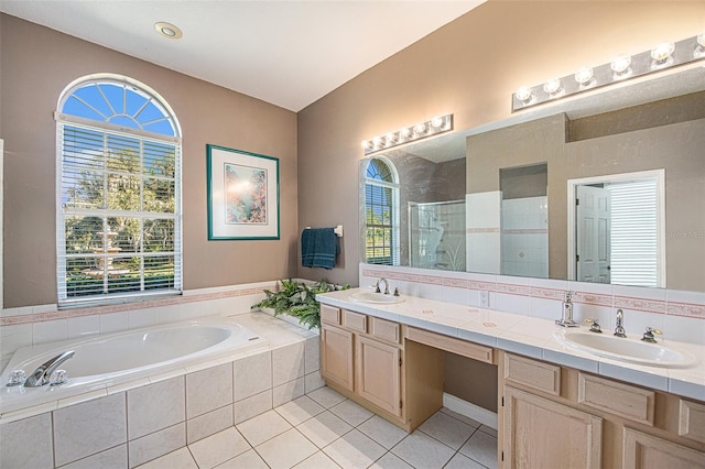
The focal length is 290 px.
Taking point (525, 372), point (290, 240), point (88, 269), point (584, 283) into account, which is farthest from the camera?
point (290, 240)

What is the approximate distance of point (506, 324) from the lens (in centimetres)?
163

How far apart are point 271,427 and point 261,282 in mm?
1655

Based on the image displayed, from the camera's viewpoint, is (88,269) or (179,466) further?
(88,269)

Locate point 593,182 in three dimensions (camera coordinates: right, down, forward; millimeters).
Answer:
(1301, -283, 1585)

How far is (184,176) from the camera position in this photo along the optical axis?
9.57 feet

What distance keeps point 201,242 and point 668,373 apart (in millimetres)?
3346

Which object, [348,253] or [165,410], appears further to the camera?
[348,253]

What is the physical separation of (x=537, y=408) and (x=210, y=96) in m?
3.65

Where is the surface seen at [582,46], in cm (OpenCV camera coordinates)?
(128, -104, 163)

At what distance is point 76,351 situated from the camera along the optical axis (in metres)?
2.19

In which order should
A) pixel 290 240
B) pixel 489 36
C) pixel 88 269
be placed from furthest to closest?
1. pixel 290 240
2. pixel 88 269
3. pixel 489 36

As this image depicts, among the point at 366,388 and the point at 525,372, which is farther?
the point at 366,388

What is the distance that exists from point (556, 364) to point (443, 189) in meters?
1.37

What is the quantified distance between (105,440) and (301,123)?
3353 millimetres

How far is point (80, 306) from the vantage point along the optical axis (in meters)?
2.40

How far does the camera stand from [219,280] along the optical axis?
313 centimetres

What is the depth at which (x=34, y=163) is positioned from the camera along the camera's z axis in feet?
7.29

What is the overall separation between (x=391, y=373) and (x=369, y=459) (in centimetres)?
49

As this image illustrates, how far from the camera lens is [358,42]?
95.6 inches

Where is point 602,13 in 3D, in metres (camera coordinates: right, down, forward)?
(1.33, -1.18, 1.56)

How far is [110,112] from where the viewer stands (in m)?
2.59

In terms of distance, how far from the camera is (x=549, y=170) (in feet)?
5.70
